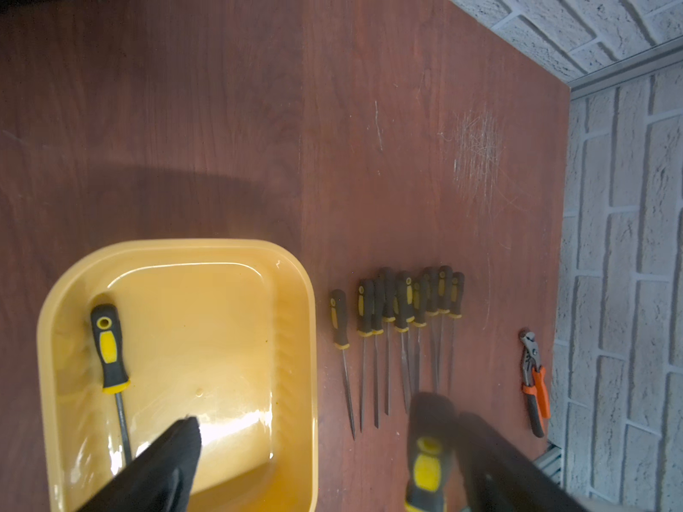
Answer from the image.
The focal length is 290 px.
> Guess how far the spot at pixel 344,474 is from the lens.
13.1 inches.
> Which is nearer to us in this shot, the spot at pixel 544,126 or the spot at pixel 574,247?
I'd say the spot at pixel 544,126.
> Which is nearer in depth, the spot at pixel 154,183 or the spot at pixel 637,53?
The spot at pixel 154,183, it seems.
